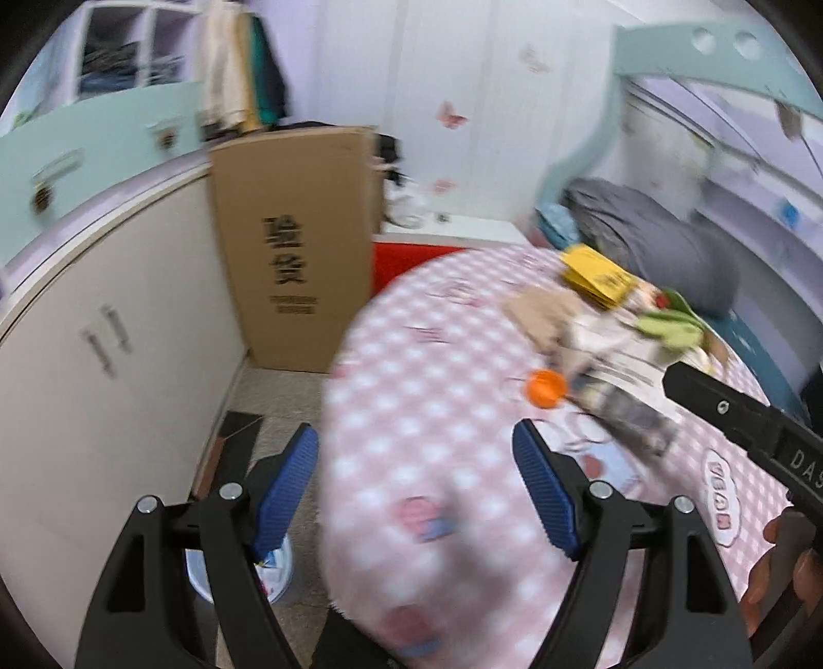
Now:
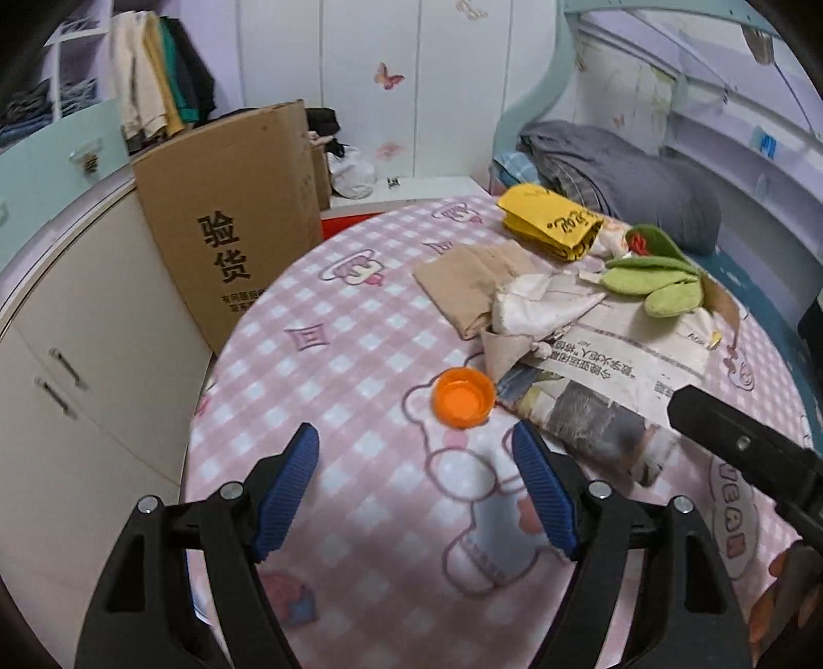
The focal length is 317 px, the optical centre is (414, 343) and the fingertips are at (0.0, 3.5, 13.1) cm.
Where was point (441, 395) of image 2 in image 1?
[529, 385]
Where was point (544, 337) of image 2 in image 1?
[598, 356]
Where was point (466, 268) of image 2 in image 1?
[540, 305]
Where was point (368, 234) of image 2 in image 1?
[460, 266]
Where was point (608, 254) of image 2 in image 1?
[637, 308]
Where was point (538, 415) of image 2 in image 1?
[591, 404]
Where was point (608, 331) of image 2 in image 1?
[637, 357]
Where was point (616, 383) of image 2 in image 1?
[642, 389]
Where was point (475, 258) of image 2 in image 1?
[546, 299]
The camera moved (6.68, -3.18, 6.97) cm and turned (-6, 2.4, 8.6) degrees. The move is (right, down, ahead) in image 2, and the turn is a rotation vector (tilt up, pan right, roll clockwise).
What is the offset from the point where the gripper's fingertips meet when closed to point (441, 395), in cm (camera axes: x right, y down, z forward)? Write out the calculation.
Match in image 1: (529, 385)
Lens distortion: too large to triangulate
Estimated depth ≈ 16.0 cm
Right of the camera = (x - centre x) · depth / focal length = (441 - 414) · 16.0 / 317 = 1.4 cm
Down from the camera = (y - centre y) · depth / focal length = (395 - 343) · 16.0 / 317 = 2.6 cm
From the fingertips = (right, down, depth) - fingertips = (1.4, 2.6, 16.0) - (0.0, 3.5, 13.1) = (1.4, -0.9, 2.9) cm
Between the fingers? no
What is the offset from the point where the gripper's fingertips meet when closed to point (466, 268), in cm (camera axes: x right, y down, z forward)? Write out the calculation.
Match in image 1: (540, 305)
Lens distortion: too large to triangulate
Estimated depth ≈ 23.5 cm
Right of the camera ≈ 4.0 cm
Down from the camera ≈ -5.7 cm
From the fingertips = (right, down, depth) - fingertips = (4.0, -5.7, 23.5) - (0.0, 3.5, 13.1) = (4.0, -9.2, 10.4) cm
Between the fingers? no
